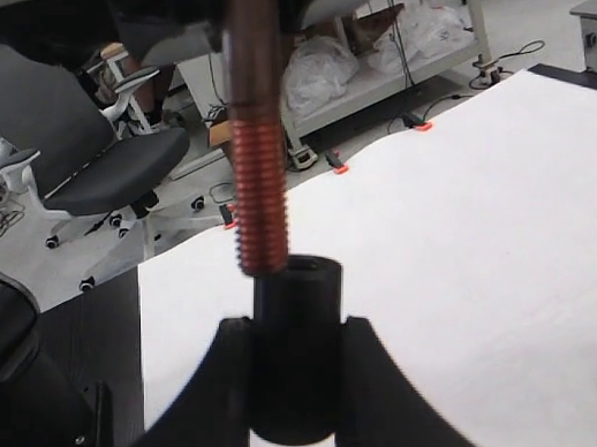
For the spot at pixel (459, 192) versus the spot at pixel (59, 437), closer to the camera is the spot at pixel (59, 437).
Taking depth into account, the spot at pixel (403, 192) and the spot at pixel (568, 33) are 2364 mm apart.
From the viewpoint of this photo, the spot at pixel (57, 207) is 2046 mm away.
